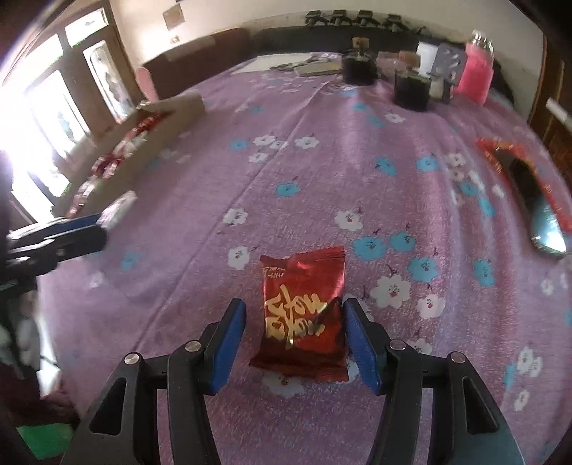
From this vantage point, how far off is the point at <400, 174> in mm? A rough figure will do. Just the number.
=> 176
what depth is the point at <438, 228> at
Use mm. A rough figure will do. Just the number.
=> 142
How far from the camera would you say the point at <400, 235> is in mm? A rough figure will do. Just the number.
=> 145
Camera distance of the point at <433, 222> in mm? A rough figure will do. Just the number.
=> 145
Where along the depth axis is the point at <452, 207>, counting from the camera in mm? A rough figure will do. Just the number.
=> 150
which is deeper the point at <344, 335> or the point at <153, 294>
=> point at <153, 294>
I'd like to know the distance between the point at <153, 294> and the point at <452, 207>. Use mm. A rough figure will do. Just the number.
=> 255
what is distance between the point at <344, 335> and the point at <400, 174>
Use mm. A rough figure will do. Just the number.
=> 151
